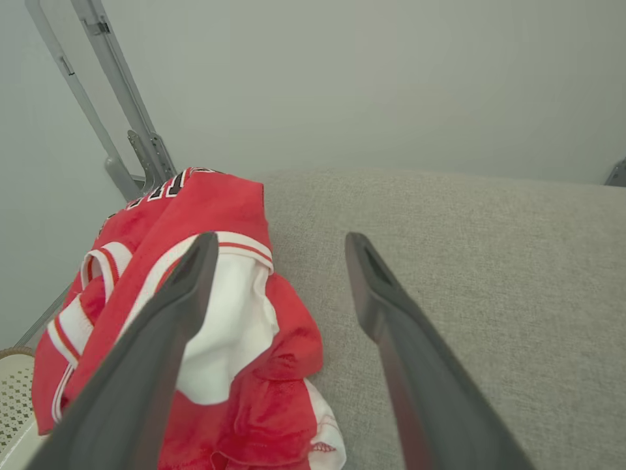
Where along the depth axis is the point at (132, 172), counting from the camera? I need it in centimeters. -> Depth: 72.9 cm.
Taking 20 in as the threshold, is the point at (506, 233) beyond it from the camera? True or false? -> False
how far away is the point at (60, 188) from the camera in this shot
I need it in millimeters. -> 560 mm from the camera.
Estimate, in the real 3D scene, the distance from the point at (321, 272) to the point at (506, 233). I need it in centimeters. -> My estimate is 15.2 cm.
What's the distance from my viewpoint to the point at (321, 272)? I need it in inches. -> That's 10.3 in.
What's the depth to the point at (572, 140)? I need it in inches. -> The camera is 21.5 in from the point at (572, 140).
